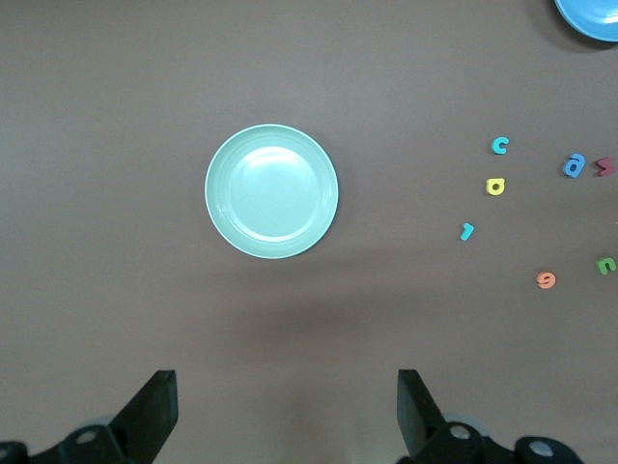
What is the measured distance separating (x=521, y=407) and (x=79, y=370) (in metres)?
0.750

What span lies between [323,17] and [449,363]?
1.867ft

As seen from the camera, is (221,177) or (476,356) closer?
(221,177)

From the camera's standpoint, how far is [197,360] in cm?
62.2

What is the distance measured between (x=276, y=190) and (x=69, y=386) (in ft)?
1.609

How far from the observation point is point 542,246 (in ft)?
1.905

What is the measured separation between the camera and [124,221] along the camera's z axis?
58.5 cm

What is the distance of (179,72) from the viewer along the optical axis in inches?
21.50

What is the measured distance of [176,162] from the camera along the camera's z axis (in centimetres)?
56.9

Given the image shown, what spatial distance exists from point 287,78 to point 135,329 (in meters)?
0.466

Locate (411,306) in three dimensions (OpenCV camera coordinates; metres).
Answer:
(0.160, 0.113, 0.600)

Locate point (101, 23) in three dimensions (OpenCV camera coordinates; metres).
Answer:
(-0.304, -0.307, 0.537)

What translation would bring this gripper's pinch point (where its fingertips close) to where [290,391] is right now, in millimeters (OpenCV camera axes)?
(-26, 198, 464)

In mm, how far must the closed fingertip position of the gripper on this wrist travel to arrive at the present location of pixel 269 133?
438

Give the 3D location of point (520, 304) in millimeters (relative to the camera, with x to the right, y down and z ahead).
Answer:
(336, 109, 597)

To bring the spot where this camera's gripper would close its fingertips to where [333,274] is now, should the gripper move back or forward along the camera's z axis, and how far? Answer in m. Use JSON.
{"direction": "forward", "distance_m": 0.429}

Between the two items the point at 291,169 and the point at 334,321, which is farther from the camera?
the point at 334,321

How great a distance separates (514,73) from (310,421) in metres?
0.635

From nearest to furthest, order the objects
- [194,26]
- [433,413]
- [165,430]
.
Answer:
[433,413]
[165,430]
[194,26]

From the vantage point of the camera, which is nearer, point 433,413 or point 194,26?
point 433,413

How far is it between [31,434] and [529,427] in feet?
2.824

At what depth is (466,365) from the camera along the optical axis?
615 millimetres

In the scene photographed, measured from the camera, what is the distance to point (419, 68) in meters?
0.540

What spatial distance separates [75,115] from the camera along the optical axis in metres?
0.559

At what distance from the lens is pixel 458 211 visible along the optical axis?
574 millimetres

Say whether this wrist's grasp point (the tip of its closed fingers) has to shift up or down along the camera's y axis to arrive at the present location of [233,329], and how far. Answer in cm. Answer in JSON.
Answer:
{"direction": "down", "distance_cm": 9.0}

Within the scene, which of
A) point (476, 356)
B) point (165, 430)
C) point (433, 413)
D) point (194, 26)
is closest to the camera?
point (433, 413)
